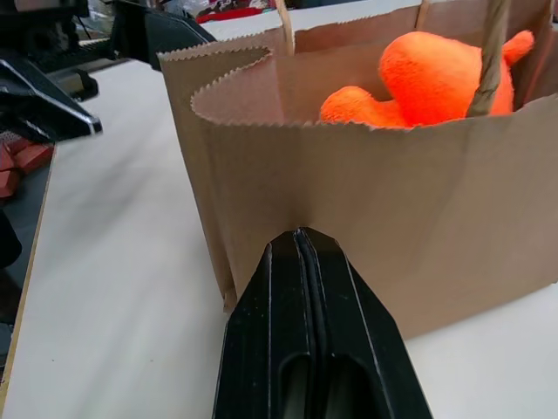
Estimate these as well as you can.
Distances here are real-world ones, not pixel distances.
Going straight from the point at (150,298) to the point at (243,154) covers 17.5 centimeters.
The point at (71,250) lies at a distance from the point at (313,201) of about 24.7 centimeters.
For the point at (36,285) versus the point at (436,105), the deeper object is the point at (36,285).
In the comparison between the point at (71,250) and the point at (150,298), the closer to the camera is the point at (150,298).
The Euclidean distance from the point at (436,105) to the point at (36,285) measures 28.0 centimeters.
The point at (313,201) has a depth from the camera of 9.0 centimeters.
